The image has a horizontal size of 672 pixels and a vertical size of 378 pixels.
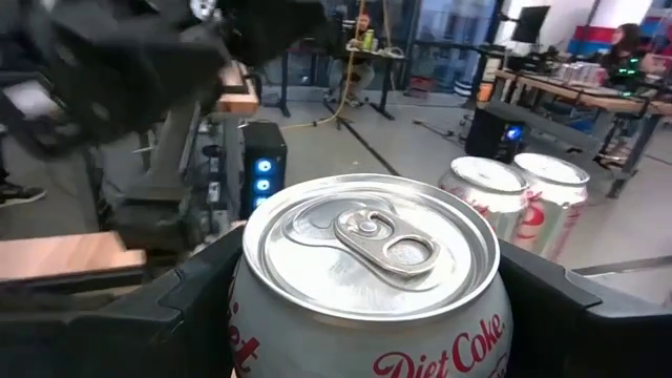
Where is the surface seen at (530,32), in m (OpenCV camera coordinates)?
(1.949, -1.510, 3.337)

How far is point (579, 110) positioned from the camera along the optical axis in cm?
286.1

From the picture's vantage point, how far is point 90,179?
1.303 meters

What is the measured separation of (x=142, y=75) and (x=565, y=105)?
3663 millimetres

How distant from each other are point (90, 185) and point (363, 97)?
141.02 inches

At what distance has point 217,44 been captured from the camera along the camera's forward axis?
136 mm

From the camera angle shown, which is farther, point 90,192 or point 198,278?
point 90,192

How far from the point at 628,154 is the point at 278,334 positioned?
3.746 meters

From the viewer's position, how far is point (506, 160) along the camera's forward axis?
316.4 centimetres

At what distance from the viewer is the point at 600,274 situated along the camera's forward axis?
1.932 metres

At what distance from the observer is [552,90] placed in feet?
8.905

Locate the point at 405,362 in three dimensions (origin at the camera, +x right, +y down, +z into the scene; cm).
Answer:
(1.3, 3.2, 6.0)

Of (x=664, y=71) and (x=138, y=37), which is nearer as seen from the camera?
(x=138, y=37)

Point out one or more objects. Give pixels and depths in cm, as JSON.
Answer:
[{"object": "silver Diet Coke can", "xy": [373, 284], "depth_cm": 6.6}]

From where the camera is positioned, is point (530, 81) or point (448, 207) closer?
point (448, 207)

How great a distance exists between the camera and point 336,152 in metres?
3.100

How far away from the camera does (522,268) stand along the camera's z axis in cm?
7.6

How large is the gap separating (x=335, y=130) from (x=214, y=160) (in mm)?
1778
